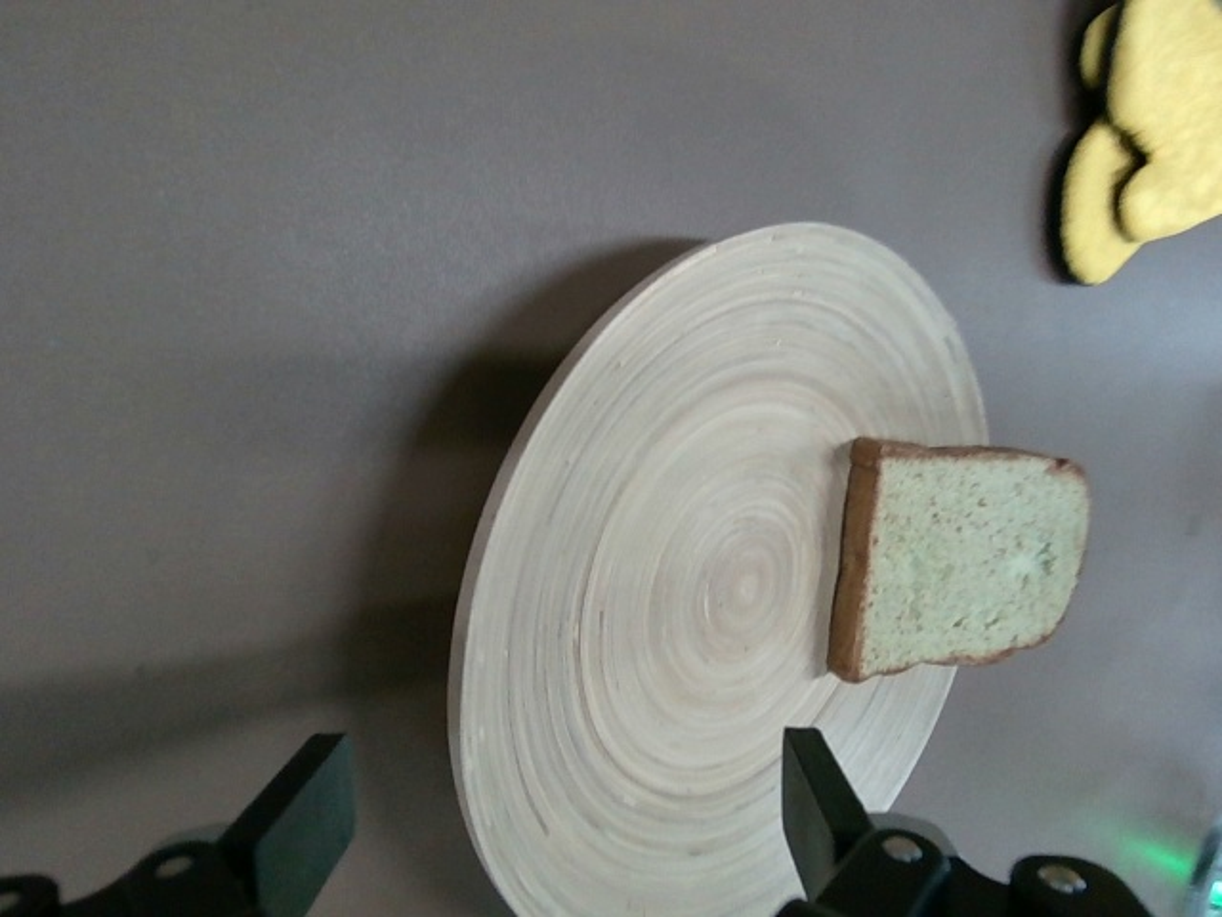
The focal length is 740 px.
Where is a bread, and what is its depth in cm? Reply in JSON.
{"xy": [957, 574], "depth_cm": 35.8}
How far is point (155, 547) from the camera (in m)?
0.198
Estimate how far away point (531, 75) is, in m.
0.241
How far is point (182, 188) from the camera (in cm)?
18.9
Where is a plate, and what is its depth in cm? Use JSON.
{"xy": [652, 629], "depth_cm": 29.3}
